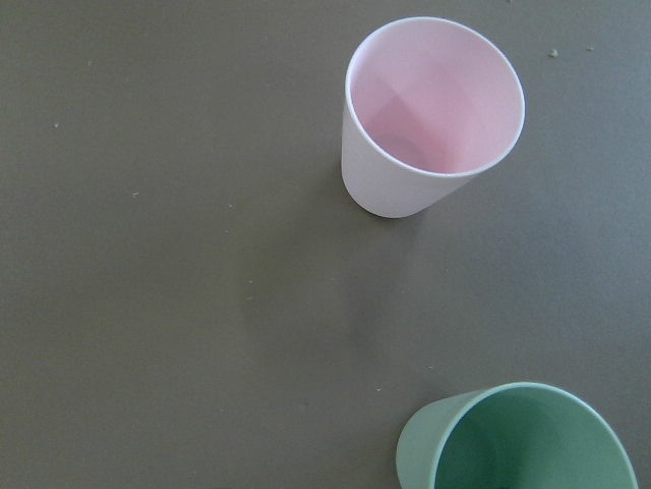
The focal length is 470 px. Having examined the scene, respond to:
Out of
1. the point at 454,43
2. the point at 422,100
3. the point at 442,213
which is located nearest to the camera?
the point at 454,43

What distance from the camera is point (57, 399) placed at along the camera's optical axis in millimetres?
222

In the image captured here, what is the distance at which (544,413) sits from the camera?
193mm

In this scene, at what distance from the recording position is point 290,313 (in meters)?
0.246

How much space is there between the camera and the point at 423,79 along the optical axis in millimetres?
238

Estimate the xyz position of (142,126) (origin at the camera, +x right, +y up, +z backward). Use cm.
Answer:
(-10.2, 6.7, -26.4)

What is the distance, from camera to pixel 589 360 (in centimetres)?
25.7

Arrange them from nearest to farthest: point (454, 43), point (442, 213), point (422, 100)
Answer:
point (454, 43) < point (422, 100) < point (442, 213)

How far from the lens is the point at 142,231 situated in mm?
248

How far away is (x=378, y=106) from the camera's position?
0.829 ft

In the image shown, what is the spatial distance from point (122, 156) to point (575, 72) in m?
0.286

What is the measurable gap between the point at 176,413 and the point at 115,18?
0.747ft

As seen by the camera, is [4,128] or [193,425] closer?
[193,425]

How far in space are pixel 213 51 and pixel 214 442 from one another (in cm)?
21.7

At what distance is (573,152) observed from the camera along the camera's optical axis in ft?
0.957

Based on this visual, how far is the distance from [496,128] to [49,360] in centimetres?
23.5

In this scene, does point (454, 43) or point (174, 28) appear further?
point (174, 28)

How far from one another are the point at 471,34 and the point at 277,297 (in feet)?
0.506

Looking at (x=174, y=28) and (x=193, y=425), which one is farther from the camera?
(x=174, y=28)

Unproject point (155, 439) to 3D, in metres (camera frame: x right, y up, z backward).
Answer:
(-0.080, -0.090, -0.223)

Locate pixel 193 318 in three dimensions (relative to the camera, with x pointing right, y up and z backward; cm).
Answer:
(-6.7, -3.6, -23.9)

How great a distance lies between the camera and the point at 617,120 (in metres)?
0.302
